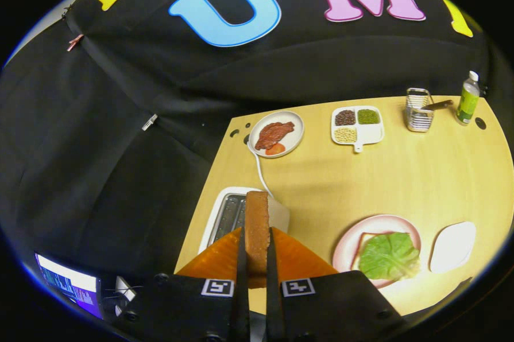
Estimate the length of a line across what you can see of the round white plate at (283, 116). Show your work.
Real size: about 21.4 cm
Opposite edges: (250, 148), (303, 121)
Size in the image = sqrt((303 - 250)^2 + (148 - 121)^2) = 59 px
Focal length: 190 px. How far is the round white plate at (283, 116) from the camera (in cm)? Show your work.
Depth = focal length * real size / size in the image = 190 * 21.4 / 59 = 68.9 cm
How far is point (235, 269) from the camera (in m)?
0.082
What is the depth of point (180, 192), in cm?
91.3
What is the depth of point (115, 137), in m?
0.664
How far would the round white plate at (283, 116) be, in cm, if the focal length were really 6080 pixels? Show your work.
Depth = focal length * real size / size in the image = 6080 * 21.4 / 59 = 2205.3 cm
